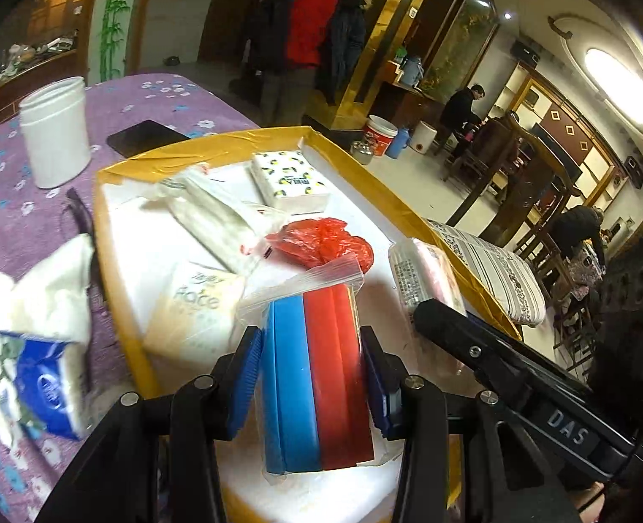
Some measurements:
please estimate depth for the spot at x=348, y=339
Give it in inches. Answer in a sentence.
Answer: Relative to the camera, the spot at x=348, y=339 sits at a depth of 4 inches.
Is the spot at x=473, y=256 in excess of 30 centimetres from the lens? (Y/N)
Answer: Y.
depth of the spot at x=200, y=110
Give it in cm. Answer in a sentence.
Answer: Relative to the camera, the spot at x=200, y=110 sits at a depth of 31 centimetres.
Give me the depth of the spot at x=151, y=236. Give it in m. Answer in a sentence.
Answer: The spot at x=151, y=236 lies at roughly 0.16 metres from the camera.
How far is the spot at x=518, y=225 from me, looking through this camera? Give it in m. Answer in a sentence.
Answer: The estimated depth of the spot at x=518, y=225 from the camera is 0.72 metres.
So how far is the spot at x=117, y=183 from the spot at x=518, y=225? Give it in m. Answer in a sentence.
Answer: Between the spot at x=117, y=183 and the spot at x=518, y=225, the distance is 1.02 metres.
